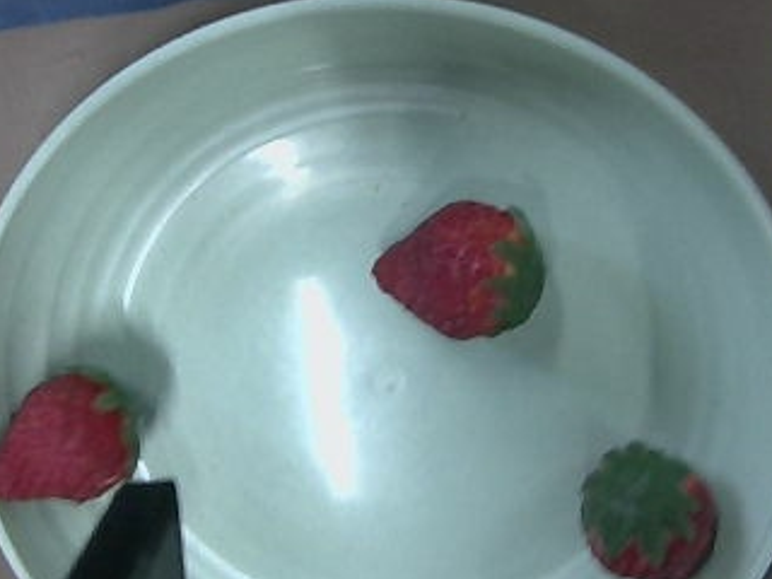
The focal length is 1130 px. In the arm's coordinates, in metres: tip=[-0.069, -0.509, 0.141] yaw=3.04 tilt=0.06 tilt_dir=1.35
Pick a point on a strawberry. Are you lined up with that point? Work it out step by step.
Strawberry: at (469, 271)
Where the gripper would land: (501, 305)
Error right in the picture ~ -0.007 m
Error up in the picture ~ 0.007 m
Picture right, in the arm's axes = (cos(yaw), sin(yaw)) = (cos(3.04), sin(3.04)) = (-0.995, 0.101)
Picture up, in the arm's axes = (-sin(yaw), cos(yaw)) = (-0.101, -0.995)
Move = error right * picture right + error up * picture up = -0.007 * (-0.995, 0.101) + 0.007 * (-0.101, -0.995) = (0.006, -0.008) m
New position = tip + move = (-0.069, -0.509) + (0.006, -0.008) = (-0.063, -0.517) m
Distance to move = sqrt(0.006**2 + (-0.008)**2) = 0.010 m
Lined up (within 0.02 m)? 0.010 < 0.02, so yes
